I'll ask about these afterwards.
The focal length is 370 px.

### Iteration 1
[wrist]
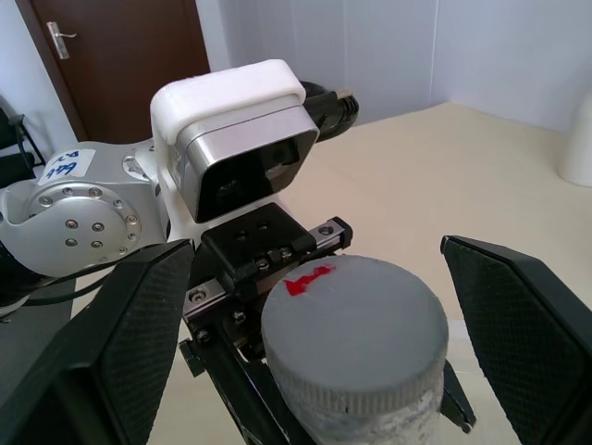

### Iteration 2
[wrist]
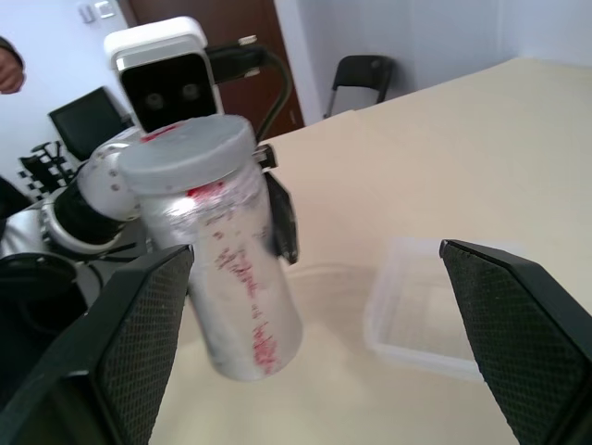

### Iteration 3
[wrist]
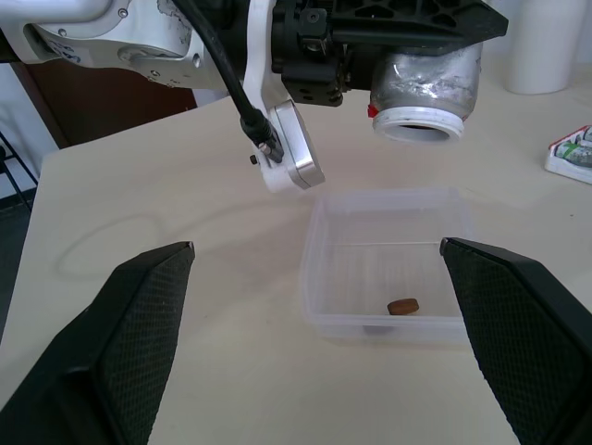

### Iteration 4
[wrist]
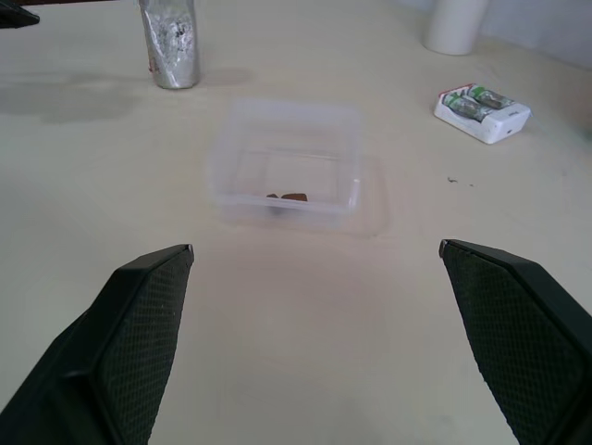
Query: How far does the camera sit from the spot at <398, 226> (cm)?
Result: 26.7 centimetres.
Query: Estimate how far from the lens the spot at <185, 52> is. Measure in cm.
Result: 37.9 centimetres.
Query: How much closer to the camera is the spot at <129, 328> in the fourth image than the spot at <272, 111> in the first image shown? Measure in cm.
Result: 4.3 centimetres.
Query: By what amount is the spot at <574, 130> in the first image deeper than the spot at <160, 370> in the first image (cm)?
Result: 41.7 centimetres.
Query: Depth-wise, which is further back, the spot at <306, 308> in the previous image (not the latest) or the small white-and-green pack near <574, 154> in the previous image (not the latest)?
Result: The small white-and-green pack near <574, 154> in the previous image (not the latest).
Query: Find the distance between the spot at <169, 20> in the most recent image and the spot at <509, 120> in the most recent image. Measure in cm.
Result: 34.9 centimetres.
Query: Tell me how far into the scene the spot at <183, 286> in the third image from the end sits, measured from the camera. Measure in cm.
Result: 9.5 centimetres.
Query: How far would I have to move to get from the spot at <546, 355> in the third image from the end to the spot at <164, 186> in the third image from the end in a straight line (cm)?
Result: 11.5 centimetres.
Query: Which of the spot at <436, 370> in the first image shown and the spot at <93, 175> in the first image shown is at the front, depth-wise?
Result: The spot at <436, 370> in the first image shown.
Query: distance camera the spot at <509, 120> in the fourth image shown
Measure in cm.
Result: 35.7 centimetres.
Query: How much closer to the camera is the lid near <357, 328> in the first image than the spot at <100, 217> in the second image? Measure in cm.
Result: 20.9 centimetres.
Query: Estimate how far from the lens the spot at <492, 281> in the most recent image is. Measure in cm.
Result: 7.8 centimetres.
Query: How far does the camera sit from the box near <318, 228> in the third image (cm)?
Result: 30.9 centimetres.
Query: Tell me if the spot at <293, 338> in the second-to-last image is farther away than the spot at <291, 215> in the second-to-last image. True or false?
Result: False.
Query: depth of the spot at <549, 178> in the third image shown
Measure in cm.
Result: 34.2 centimetres.
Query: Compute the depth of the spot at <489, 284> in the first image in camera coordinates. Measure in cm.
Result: 7.8 centimetres.
